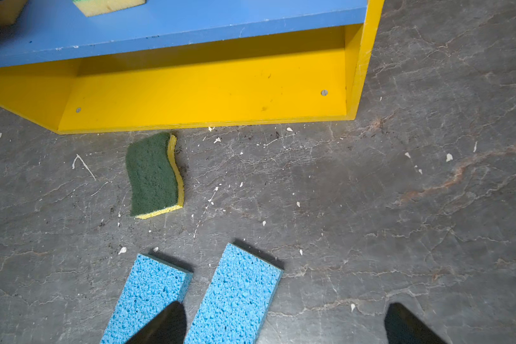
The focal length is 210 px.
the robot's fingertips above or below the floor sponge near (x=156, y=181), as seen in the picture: below
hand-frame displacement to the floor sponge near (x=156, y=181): 0.186 m to the left / 0.036 m down / 0.207 m forward
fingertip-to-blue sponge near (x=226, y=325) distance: 0.189 m
